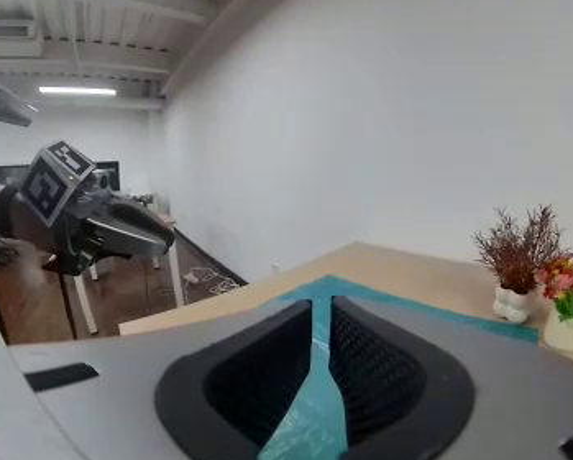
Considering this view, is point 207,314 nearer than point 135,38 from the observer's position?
Yes

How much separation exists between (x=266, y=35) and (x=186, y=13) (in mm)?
1196

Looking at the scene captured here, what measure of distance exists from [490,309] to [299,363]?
0.687 meters

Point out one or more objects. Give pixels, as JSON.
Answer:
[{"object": "bag", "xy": [297, 441]}]

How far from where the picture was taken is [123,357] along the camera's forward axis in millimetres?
64

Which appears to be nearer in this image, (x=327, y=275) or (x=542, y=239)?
(x=542, y=239)

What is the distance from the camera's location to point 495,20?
0.478 metres

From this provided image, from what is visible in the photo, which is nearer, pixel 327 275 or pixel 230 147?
pixel 327 275

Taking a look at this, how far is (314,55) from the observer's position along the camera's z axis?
119.5 cm

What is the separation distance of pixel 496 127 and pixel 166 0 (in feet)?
9.495

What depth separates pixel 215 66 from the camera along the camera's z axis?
223.1 centimetres

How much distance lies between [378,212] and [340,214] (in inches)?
9.48

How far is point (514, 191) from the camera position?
2.079 ft

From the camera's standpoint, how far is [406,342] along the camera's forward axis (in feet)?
0.233

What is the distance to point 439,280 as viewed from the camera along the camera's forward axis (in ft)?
2.448

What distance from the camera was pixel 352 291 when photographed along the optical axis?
0.771m

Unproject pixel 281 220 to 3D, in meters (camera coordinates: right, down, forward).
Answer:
(-0.036, -0.061, 1.764)

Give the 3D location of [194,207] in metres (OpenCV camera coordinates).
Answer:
(-1.217, -0.261, 3.252)
